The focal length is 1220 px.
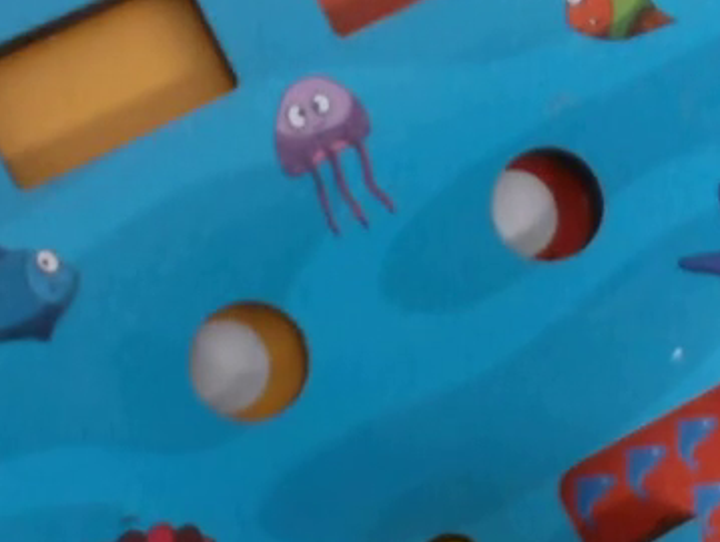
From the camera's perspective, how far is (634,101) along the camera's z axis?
0.478ft

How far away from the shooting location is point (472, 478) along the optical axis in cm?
14.0

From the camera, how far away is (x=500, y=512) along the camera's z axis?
140 millimetres

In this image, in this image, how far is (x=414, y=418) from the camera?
0.139 metres

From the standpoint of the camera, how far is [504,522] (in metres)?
0.140

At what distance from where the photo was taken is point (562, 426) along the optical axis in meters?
0.143

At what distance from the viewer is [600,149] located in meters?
0.145

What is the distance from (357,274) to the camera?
0.456 ft

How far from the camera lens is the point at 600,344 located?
14.4cm
